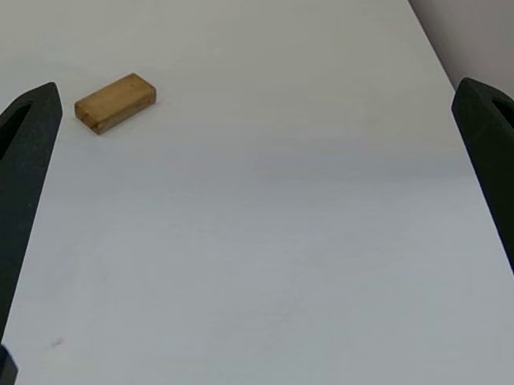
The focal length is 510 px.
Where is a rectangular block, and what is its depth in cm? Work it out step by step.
Pixel: (128, 94)
Edge pixels: (82, 121), (148, 83)
Apparent size = sqrt((148 - 82)**2 + (121 - 83)**2) = 76 px
Actual size ~ 6.2 cm
Distance = focal length * actual size / apparent size = 510 * 6.2 / 76 = 41.6 cm
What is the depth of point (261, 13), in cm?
54.8
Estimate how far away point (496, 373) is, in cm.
26.5
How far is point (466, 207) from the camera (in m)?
0.355
